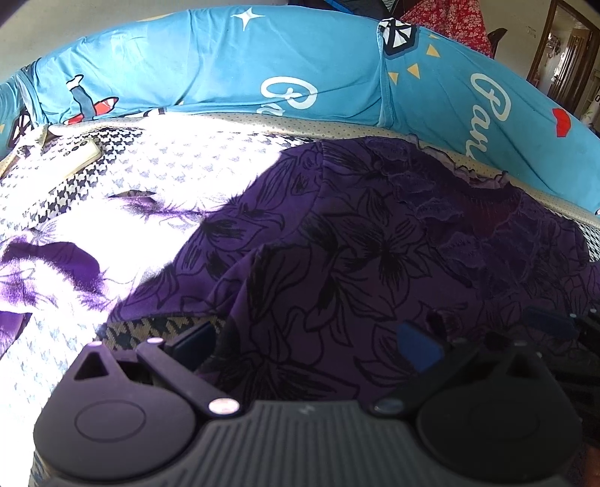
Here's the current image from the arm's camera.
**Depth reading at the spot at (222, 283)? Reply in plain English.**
The range from the camera to the spot at (222, 283) is 0.187m.

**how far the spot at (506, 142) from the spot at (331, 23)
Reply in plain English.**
Measured in 3D, the distance from the spot at (506, 142) to the spot at (331, 23) is 0.312m.

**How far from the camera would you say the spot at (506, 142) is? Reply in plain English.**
Relative to the camera, the spot at (506, 142) sits at a depth of 0.326m.

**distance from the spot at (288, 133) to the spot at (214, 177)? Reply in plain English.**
A string stretched from the spot at (288, 133) to the spot at (214, 177) would measure 0.122m.

